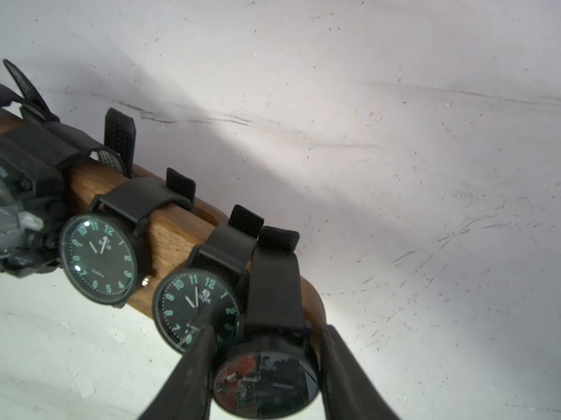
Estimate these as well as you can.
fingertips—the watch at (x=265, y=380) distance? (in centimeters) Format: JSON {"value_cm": 1.5}
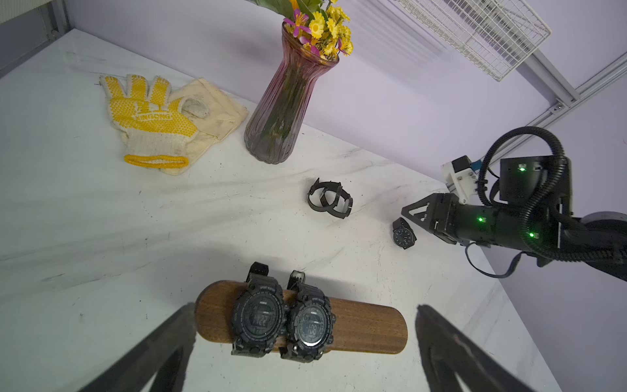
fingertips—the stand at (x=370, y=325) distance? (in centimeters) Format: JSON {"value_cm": 20.9}
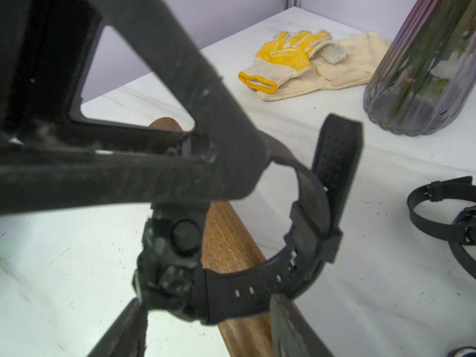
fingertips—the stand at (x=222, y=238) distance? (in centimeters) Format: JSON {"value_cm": 8.0}
